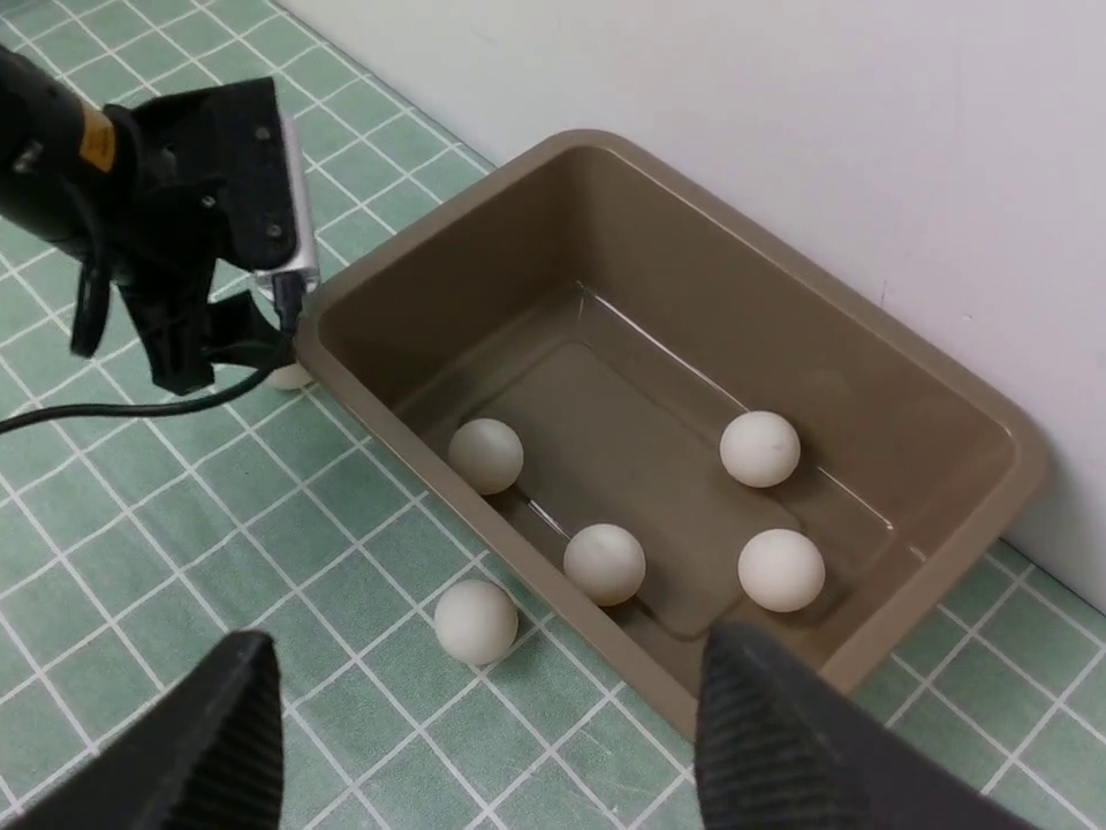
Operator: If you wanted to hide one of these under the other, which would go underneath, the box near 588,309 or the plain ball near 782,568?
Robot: the plain ball
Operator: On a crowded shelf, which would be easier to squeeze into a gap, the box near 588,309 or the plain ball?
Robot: the plain ball
